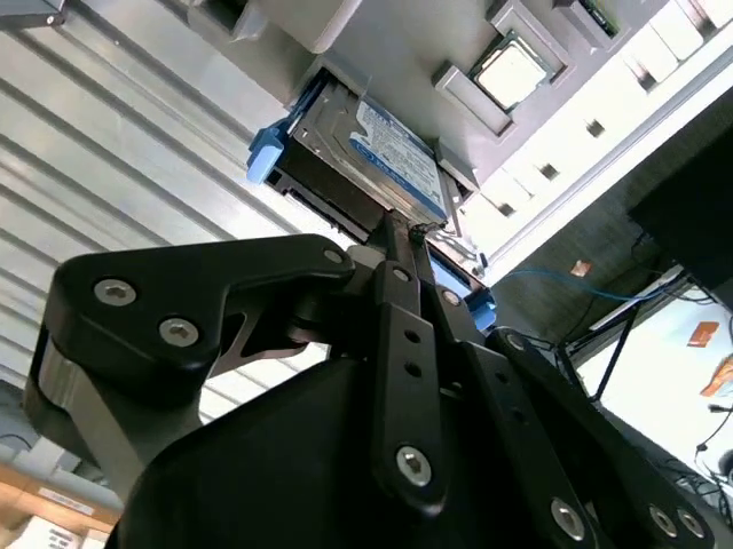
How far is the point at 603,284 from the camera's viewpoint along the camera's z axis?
1306 mm

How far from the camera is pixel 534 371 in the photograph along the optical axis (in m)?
0.107

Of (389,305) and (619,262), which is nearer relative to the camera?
(389,305)

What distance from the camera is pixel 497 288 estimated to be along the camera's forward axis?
133.3 centimetres

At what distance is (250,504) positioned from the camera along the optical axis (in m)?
0.056

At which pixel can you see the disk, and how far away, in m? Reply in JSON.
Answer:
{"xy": [384, 150], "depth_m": 0.218}

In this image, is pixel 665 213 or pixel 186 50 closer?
pixel 186 50

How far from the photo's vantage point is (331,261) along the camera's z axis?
0.357 ft

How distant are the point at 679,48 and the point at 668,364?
49.58 inches

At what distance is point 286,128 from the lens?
173 millimetres

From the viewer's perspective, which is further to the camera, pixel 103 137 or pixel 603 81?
pixel 103 137

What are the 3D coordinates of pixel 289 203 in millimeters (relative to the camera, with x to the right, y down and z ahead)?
(-57, -52, 343)

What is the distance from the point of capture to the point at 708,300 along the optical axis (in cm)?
115.3

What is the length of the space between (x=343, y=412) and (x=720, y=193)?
1.205 meters

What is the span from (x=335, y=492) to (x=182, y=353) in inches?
1.20

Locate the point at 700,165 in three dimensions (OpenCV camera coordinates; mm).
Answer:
(792, -252, 1059)

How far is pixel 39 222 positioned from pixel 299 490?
39.7cm

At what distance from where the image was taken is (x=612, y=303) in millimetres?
1269
